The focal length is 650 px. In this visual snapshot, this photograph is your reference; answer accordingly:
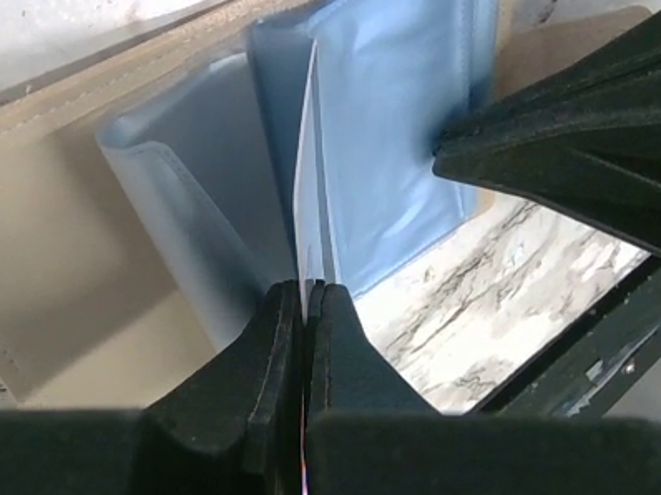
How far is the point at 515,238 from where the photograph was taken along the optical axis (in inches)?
10.49

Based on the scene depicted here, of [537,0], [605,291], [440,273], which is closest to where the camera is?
[537,0]

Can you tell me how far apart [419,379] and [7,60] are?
0.205m

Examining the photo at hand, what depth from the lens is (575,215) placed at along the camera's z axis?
0.184m

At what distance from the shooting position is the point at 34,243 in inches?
5.30

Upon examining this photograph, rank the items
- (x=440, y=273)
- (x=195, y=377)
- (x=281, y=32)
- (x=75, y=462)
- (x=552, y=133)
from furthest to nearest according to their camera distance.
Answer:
(x=440, y=273) → (x=552, y=133) → (x=281, y=32) → (x=195, y=377) → (x=75, y=462)

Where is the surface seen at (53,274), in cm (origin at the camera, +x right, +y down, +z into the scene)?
(-6.0, 0.6, 14.1)

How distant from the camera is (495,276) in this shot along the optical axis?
10.71 inches

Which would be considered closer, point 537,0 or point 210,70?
point 210,70

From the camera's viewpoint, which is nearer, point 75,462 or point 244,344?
point 75,462

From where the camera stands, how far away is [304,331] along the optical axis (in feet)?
0.381

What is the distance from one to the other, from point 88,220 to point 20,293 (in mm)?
21

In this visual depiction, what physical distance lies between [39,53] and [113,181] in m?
0.031

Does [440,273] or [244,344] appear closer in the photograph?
[244,344]

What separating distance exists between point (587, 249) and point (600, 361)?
13.1cm

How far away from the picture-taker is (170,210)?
12.2 cm

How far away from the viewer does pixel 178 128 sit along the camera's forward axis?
136mm

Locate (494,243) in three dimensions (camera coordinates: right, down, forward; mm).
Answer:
(65, -2, 257)

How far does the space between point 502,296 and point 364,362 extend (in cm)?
20.1

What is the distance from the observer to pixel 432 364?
0.901ft

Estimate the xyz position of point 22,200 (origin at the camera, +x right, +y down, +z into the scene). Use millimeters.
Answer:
(-61, -9, 128)

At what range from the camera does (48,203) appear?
0.132m

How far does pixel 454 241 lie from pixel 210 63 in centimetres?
12.9
